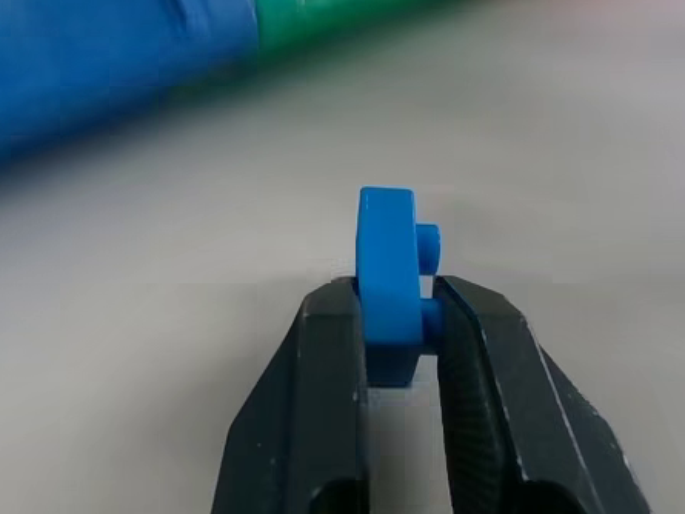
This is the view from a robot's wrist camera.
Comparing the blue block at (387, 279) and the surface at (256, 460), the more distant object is the blue block at (387, 279).
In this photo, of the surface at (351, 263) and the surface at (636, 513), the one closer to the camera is the surface at (636, 513).
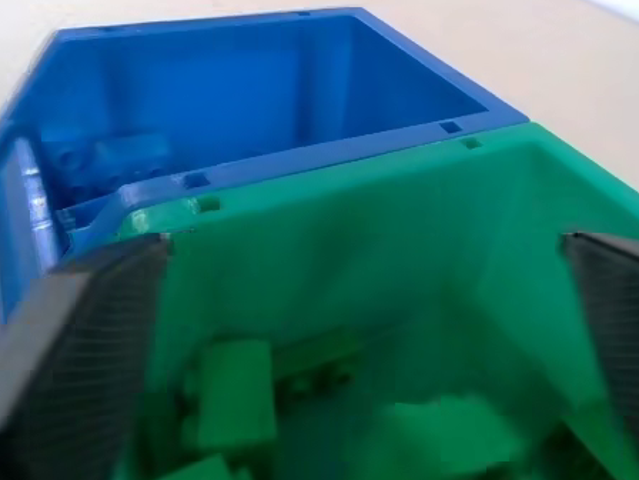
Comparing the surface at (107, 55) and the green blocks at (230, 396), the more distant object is the surface at (107, 55).
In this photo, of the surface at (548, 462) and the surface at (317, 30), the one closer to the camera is the surface at (548, 462).
